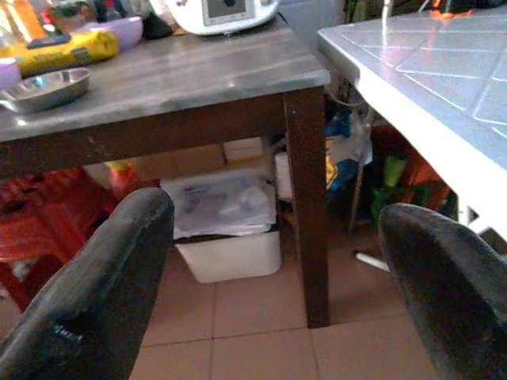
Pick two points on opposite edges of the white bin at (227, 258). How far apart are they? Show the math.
Physical size ~ 29.9 cm
Edges: (188, 264), (280, 252)
Size in pixels = sqrt((280 - 188)**2 + (264 - 252)**2) = 93 px
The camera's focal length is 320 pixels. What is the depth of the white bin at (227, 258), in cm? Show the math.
Depth = focal length * physical size / size in pixels = 320 * 29.9 / 93 = 102.9 cm
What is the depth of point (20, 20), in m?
0.821
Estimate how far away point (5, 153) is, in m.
0.516
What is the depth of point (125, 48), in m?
0.873
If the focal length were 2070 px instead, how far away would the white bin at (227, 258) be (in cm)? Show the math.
Depth = focal length * physical size / size in pixels = 2070 * 29.9 / 93 = 665.5 cm
